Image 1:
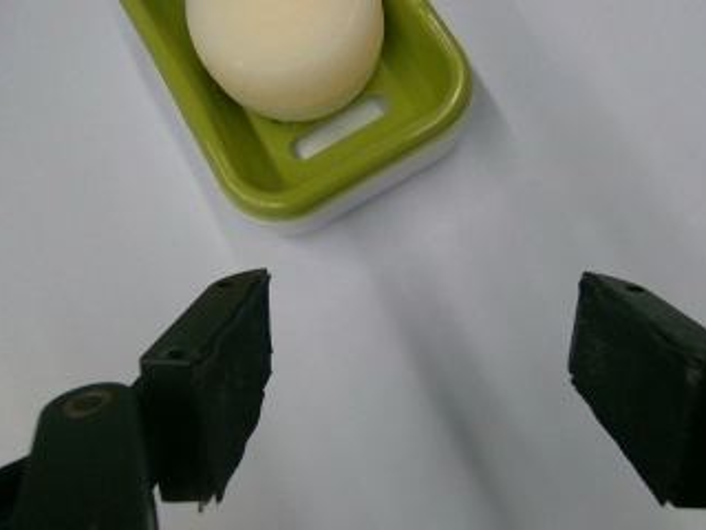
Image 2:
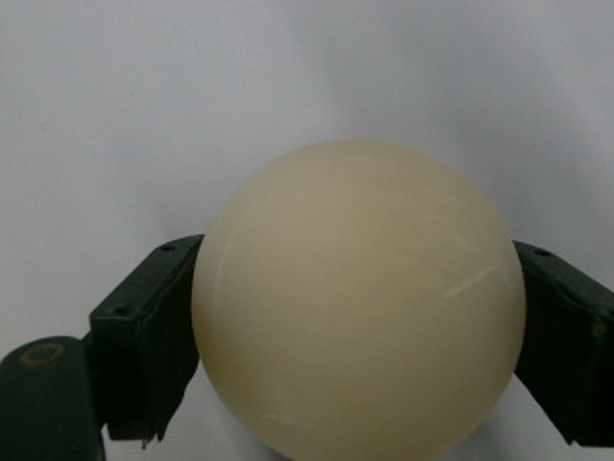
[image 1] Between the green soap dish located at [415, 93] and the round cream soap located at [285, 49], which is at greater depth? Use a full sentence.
Comparing the round cream soap located at [285, 49] and the green soap dish located at [415, 93], the more distant object is the green soap dish.

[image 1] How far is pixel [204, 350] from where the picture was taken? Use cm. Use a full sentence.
The range from the camera to pixel [204, 350] is 6.9 cm.

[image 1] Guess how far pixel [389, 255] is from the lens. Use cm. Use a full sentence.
From the lens, pixel [389, 255] is about 18.5 cm away.

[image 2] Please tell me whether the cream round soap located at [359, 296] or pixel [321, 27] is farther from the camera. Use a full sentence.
As for the cream round soap located at [359, 296] and pixel [321, 27], the farther away is pixel [321, 27].

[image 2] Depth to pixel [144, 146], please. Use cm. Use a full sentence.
The camera sees pixel [144, 146] at a depth of 11.0 cm.

